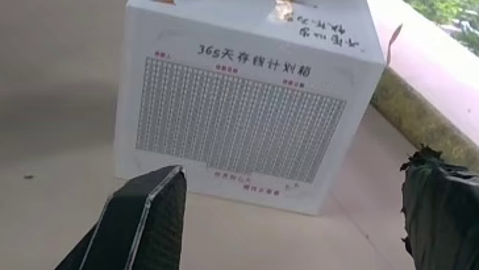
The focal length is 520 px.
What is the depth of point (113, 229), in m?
0.072
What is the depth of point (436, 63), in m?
0.696
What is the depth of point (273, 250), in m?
0.409
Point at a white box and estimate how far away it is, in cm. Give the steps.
Location: (248, 86)
Endpoints: (123, 55), (367, 103)
Span in the image = sqrt((367 - 123)^2 + (103 - 55)^2) = 249 px
Real span: about 18.5 cm
Depth = focal length * real span / span in the image = 520 * 18.5 / 249 = 38.6 cm
